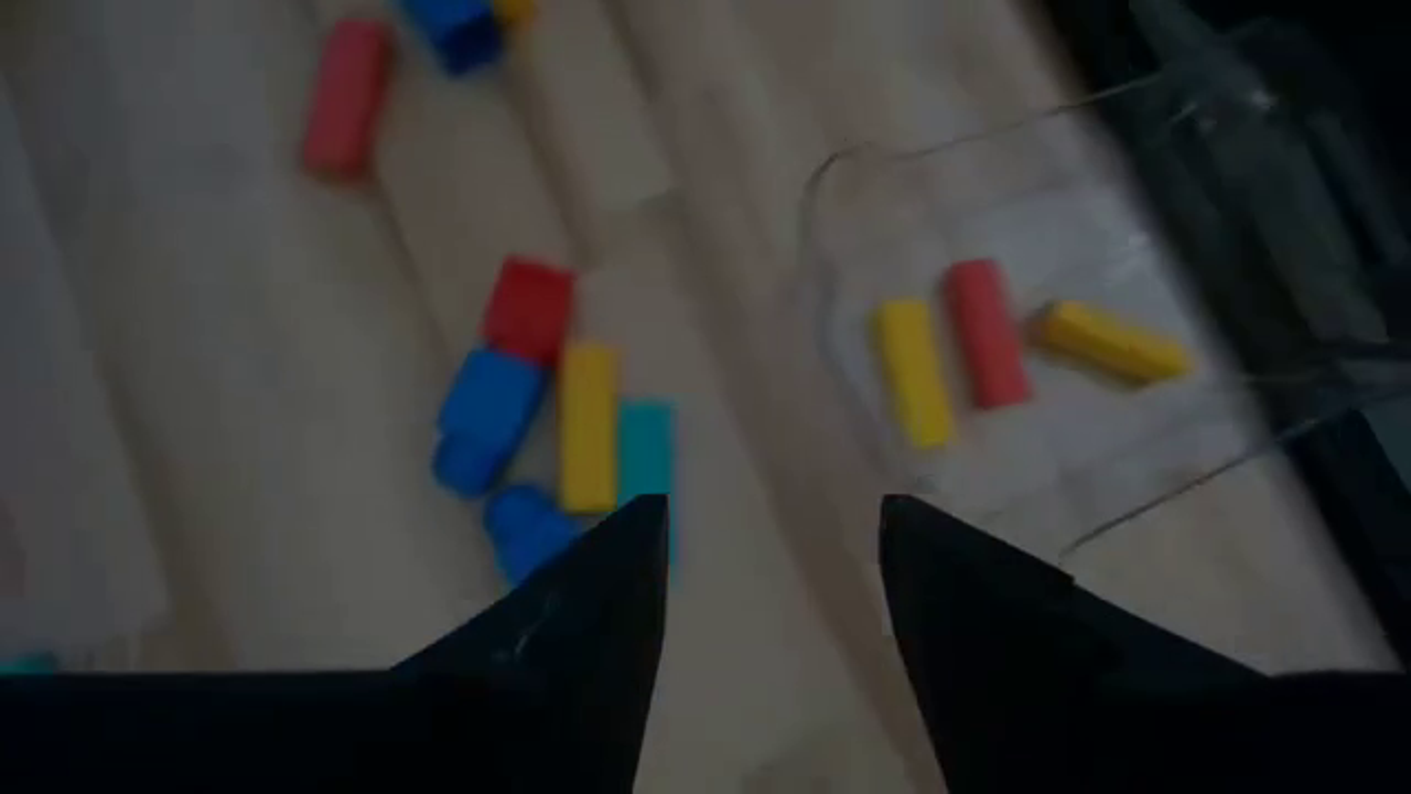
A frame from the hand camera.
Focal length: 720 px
the red block seen at column 986, row 329 width (real)	29mm.
length estimate for the red block seen at column 986, row 329	77mm.
distance the red block seen at column 986, row 329 to the long yellow block seen at column 1143, row 356	80mm.
